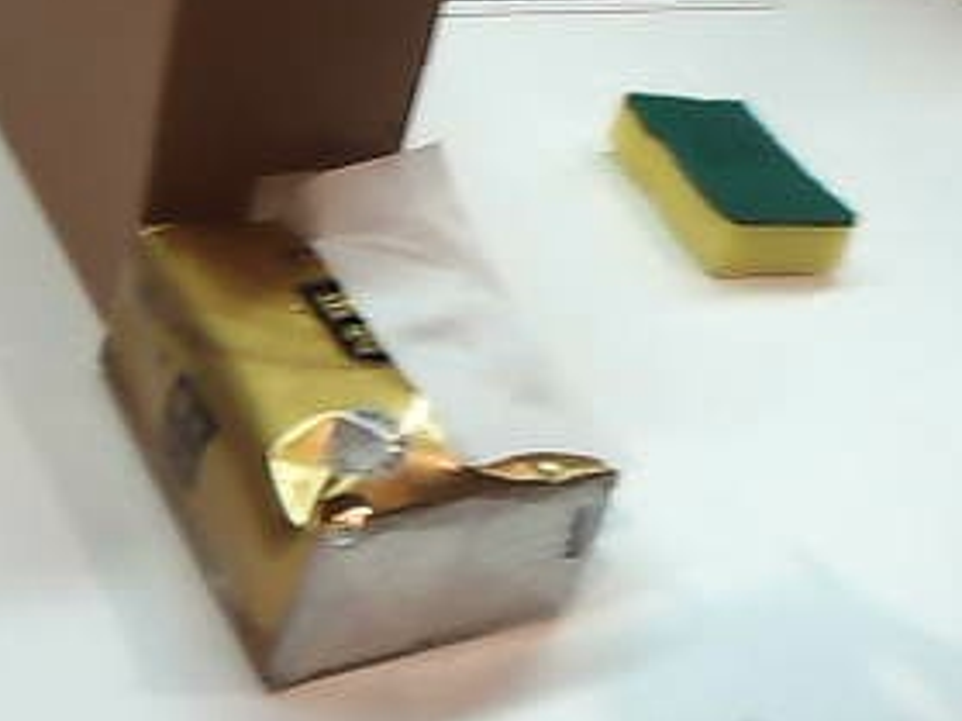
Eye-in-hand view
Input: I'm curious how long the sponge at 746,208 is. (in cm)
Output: About 11.8 cm.
